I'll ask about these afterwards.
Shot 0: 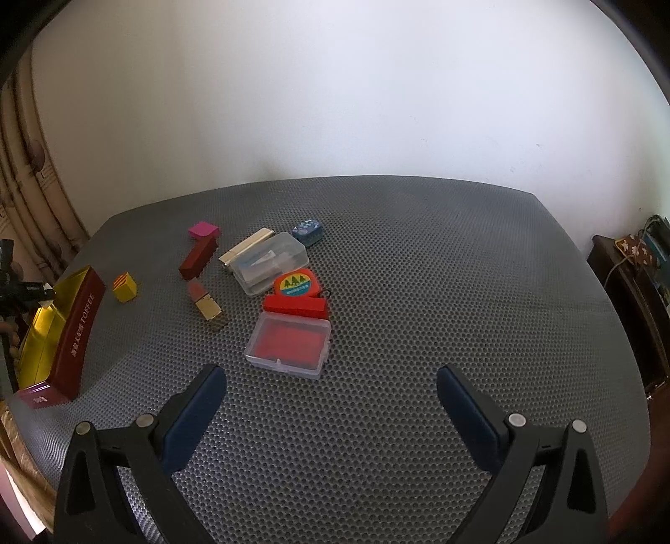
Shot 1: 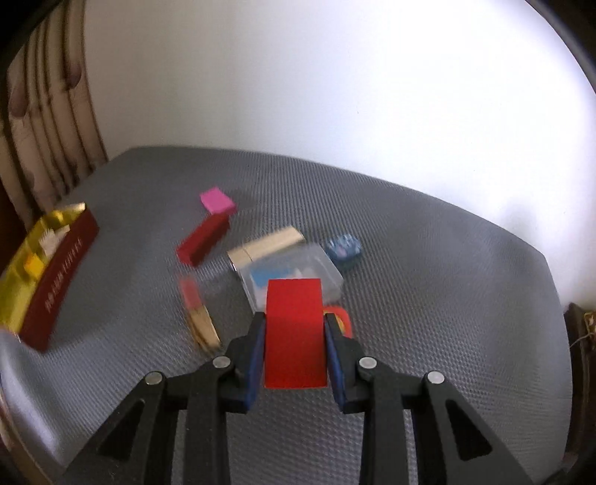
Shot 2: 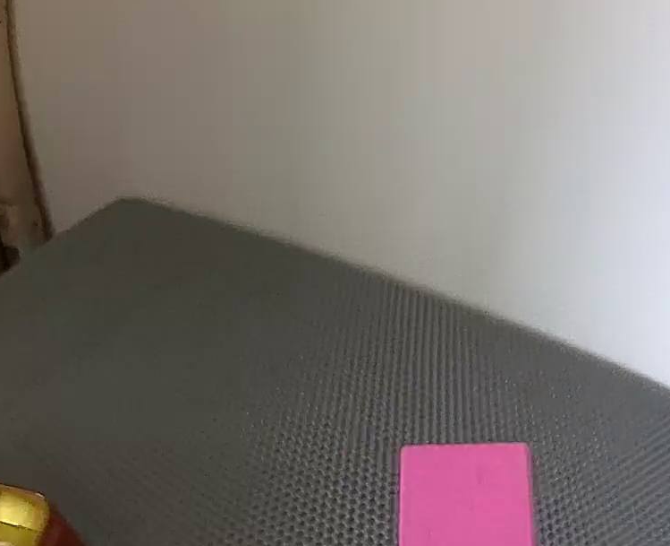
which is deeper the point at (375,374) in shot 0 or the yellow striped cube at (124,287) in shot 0 the yellow striped cube at (124,287) in shot 0
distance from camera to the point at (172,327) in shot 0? 0.260 m
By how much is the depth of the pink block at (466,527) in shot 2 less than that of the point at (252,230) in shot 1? 0.162 m
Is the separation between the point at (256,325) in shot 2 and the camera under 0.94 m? yes
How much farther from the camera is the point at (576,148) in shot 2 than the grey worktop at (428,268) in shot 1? 0.127 m
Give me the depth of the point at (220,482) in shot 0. 0.148 m
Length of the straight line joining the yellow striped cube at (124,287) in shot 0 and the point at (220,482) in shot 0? 0.302 m
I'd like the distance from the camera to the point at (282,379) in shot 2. 0.337 m
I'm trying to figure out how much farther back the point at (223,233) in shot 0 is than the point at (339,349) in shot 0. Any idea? 0.151 m
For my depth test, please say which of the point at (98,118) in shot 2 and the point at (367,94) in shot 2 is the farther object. the point at (98,118) in shot 2
